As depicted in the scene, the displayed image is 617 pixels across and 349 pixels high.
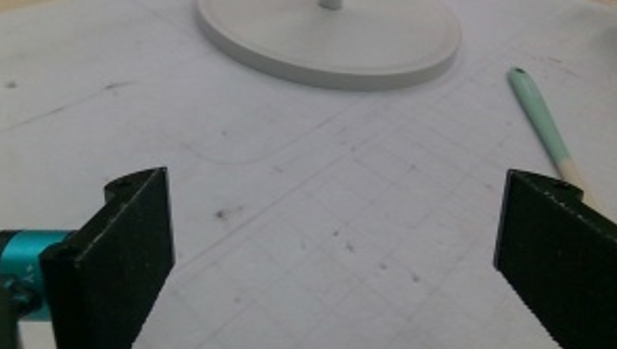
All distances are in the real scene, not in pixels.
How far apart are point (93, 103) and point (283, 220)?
0.13m

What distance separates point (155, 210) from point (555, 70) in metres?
0.36

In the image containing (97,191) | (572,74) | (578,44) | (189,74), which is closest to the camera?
(97,191)

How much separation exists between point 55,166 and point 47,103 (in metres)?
0.05

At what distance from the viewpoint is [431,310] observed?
183mm

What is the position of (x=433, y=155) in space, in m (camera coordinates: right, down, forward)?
(0.070, -0.011, 0.257)

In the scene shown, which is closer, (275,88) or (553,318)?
(553,318)

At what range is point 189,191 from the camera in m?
0.21

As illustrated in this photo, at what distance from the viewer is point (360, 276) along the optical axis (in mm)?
190

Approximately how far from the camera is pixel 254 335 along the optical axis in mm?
165

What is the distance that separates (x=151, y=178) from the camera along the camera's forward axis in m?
0.09

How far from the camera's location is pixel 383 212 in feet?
0.72

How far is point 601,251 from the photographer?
0.07 m

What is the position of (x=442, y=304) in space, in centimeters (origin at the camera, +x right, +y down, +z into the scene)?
(5.4, 5.3, 18.6)

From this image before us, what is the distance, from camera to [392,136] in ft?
0.87

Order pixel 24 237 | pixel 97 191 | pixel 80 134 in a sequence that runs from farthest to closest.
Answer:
pixel 80 134 → pixel 97 191 → pixel 24 237

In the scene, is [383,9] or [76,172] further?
[383,9]

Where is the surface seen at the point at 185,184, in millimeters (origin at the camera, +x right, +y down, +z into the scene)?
(-59, 5, 214)

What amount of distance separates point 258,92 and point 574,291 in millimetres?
223

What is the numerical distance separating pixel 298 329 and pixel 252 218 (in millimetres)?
56

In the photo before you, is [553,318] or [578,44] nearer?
[553,318]

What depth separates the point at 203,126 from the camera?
0.811 ft

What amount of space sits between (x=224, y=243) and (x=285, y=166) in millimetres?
58
